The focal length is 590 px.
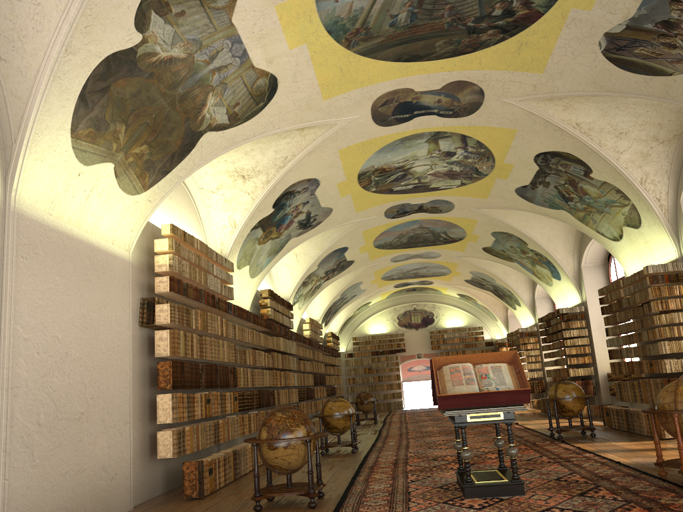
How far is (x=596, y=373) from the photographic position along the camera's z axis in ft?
68.0

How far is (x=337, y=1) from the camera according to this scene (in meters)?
8.93

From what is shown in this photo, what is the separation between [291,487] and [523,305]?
2306cm

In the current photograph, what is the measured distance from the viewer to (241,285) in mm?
16617

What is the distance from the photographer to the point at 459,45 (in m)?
10.6

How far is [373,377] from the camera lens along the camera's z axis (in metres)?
38.8

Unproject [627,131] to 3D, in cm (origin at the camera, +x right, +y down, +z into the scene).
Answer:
(625, -299, 1290)

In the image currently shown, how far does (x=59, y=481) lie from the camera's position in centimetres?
753

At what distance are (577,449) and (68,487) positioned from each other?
31.6 ft

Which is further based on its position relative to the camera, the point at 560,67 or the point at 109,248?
the point at 560,67

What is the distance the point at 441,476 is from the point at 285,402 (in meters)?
9.71

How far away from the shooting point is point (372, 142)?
46.9 ft

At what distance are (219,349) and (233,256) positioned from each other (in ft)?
10.3

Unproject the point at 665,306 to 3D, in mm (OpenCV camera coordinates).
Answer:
(7234, 861, 13211)

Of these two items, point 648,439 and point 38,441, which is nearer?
point 38,441

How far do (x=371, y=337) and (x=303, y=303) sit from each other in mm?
14469

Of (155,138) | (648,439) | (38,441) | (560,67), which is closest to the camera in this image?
(38,441)

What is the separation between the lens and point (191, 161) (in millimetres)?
10697

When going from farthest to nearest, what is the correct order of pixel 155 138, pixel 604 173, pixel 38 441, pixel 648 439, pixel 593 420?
pixel 593 420 → pixel 604 173 → pixel 648 439 → pixel 155 138 → pixel 38 441

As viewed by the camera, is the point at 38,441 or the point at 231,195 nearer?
the point at 38,441

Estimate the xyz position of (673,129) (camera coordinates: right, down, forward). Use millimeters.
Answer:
(7146, -2985, 12710)

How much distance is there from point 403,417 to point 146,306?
19.2 meters

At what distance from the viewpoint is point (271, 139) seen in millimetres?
12711
